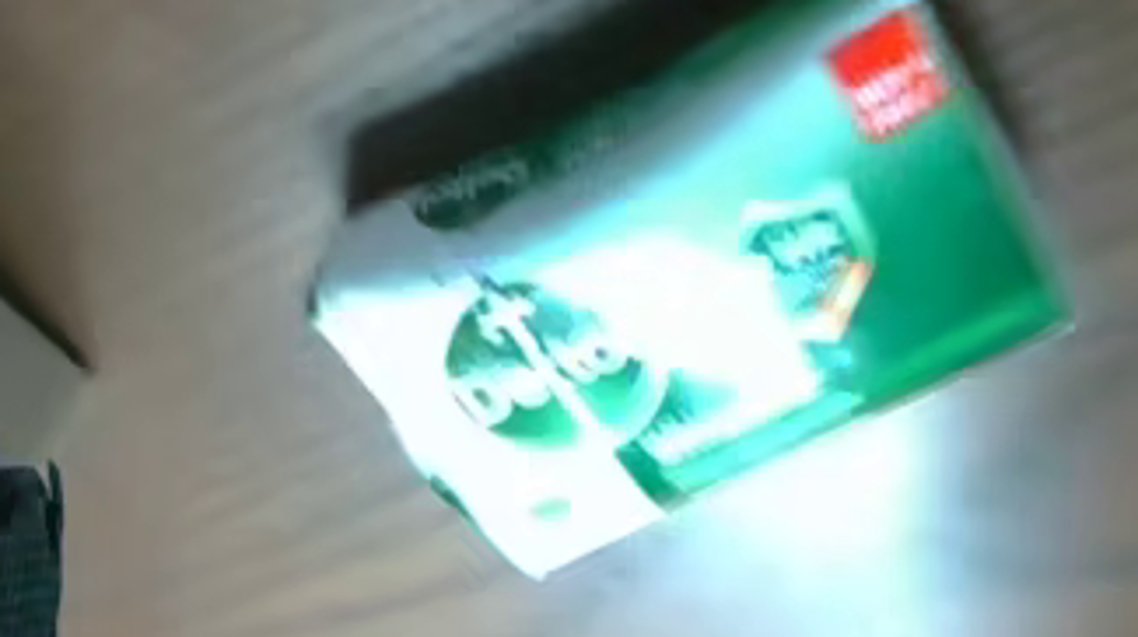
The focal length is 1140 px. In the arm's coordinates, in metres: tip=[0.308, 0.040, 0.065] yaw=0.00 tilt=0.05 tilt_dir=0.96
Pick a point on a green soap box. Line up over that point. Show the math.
Green soap box: at (702, 274)
Going straight down, the gripper lands at: (607, 287)
Offset right in the image ≈ 0.012 m
Offset up in the image ≈ 0.001 m
Image right, in the arm's axes = (cos(yaw), sin(yaw)) = (cos(0.00), sin(0.00)) = (1.000, 0.000)
Image up, in the arm's axes = (-sin(yaw), cos(yaw)) = (0.000, 1.000)
Move = offset right · image right + offset up · image up = 0.012 · (1.000, 0.000) + 0.001 · (0.000, 1.000) = (0.012, 0.001) m
Target = tip + move = (0.308, 0.040) + (0.012, 0.001) = (0.320, 0.041) m
Length of the move = √(0.012² + 0.001²) = 0.012 m
Already lined up (within 0.02 m)? 0.012 < 0.02, so yes
